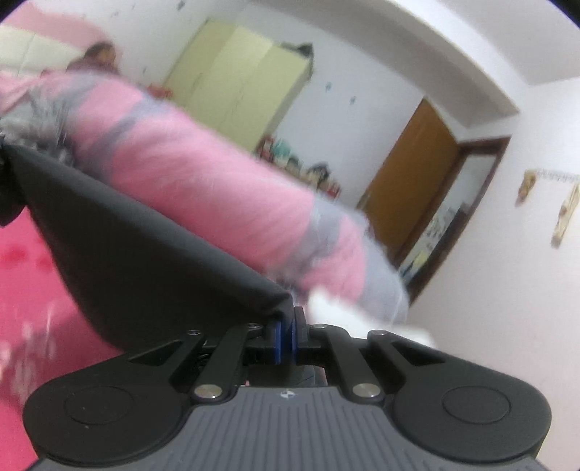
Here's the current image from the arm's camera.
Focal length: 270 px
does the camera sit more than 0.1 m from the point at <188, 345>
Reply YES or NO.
NO.
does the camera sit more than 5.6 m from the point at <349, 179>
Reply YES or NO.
NO.
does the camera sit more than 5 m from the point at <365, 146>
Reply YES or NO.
NO.
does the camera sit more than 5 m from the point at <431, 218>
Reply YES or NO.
NO.
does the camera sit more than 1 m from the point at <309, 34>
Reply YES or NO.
YES.
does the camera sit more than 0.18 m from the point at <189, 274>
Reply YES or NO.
NO.
